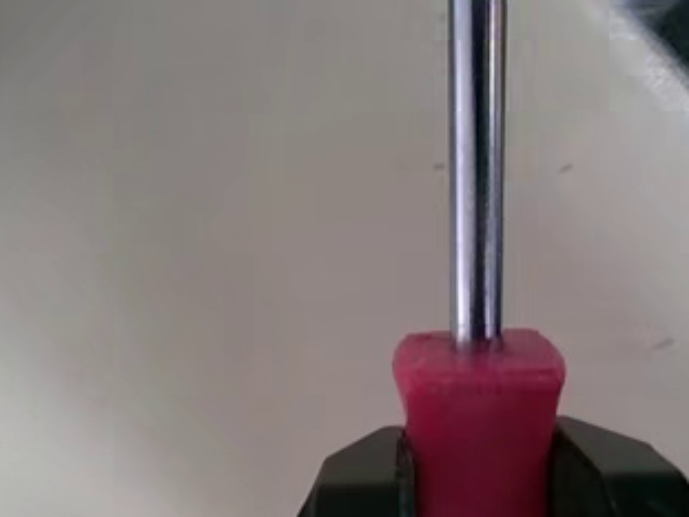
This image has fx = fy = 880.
farther from camera (the bare steel shaft near (472,96) vs the point at (659,123)): The point at (659,123).
farther of the point at (109,460) and the point at (439,433): The point at (109,460).
depth to the point at (492,478): 8.9 cm.
the point at (557,467) depth: 8.9 cm.
farther from lens, the point at (468,227) or the point at (384,489): The point at (468,227).
measured distance the point at (109,460) to the bare steel shaft near (472,96): 9.4 cm.
distance the point at (557,467) to the point at (384,489): 2.4 cm.
